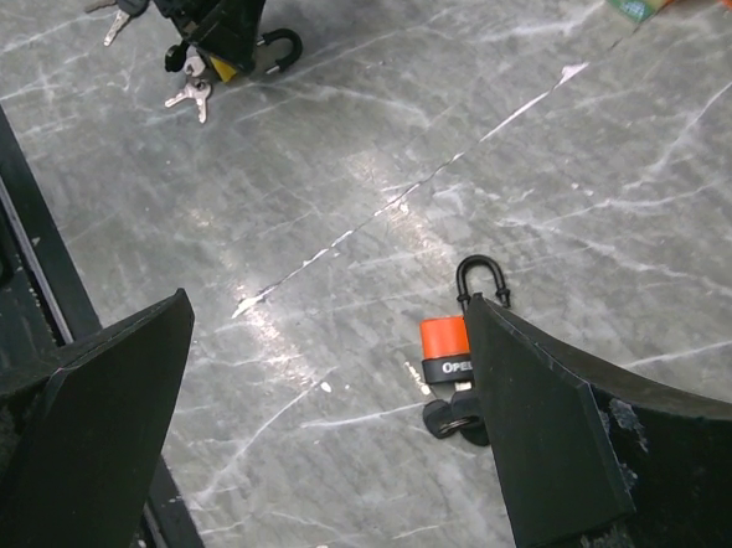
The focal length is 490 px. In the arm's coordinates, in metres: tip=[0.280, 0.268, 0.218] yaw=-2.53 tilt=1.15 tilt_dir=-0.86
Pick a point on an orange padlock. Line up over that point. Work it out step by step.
Orange padlock: at (446, 347)
Where the gripper would land: (403, 349)
Offset right in the image ≈ 0.030 m
Offset up in the image ≈ 0.000 m
Image right, in the arm's axes = (cos(yaw), sin(yaw)) = (cos(-2.53), sin(-2.53)) = (-0.819, -0.574)
Image up, in the arm's axes = (-sin(yaw), cos(yaw)) = (0.574, -0.819)
Move = offset right · image right + offset up · image up = 0.030 · (-0.819, -0.574) + 0.000 · (0.574, -0.819) = (-0.025, -0.017) m
Target = tip + move = (0.280, 0.268) + (-0.025, -0.017) = (0.255, 0.251) m
Length of the move = √((-0.025)² + (-0.017)²) = 0.030 m
Lined up before the move (within 0.02 m)? 0.030 ≥ 0.02, so no
